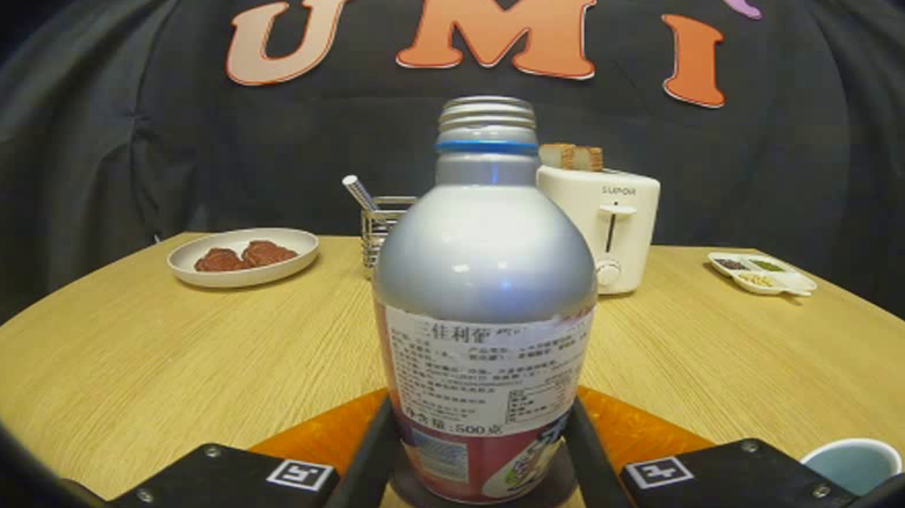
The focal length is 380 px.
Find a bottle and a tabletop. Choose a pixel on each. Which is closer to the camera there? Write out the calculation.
Bottle: pixel (485, 316), depth ≈ 9.4 cm
Tabletop: pixel (160, 363), depth ≈ 23.0 cm
Comparison: 9.4 < 23.0
Closer to the camera: bottle
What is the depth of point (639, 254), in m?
0.392
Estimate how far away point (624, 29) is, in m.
0.611
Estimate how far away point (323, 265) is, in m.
0.495
